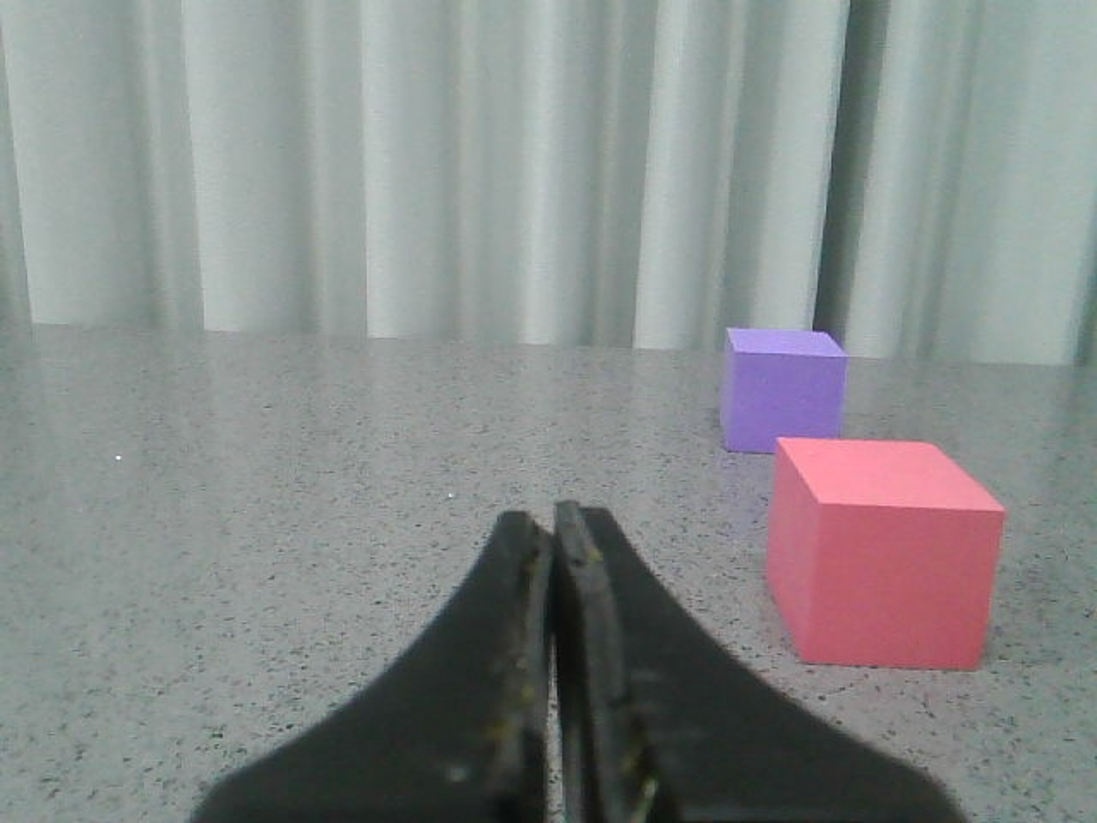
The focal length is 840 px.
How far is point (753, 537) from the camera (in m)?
0.379
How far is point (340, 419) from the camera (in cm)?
52.3
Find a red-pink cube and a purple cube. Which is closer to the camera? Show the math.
Red-pink cube: pixel (885, 532), depth ≈ 27.6 cm
Purple cube: pixel (782, 390), depth ≈ 47.0 cm
Compare the depths: 27.6 < 47.0
Answer: red-pink cube
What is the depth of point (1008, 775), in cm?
24.1
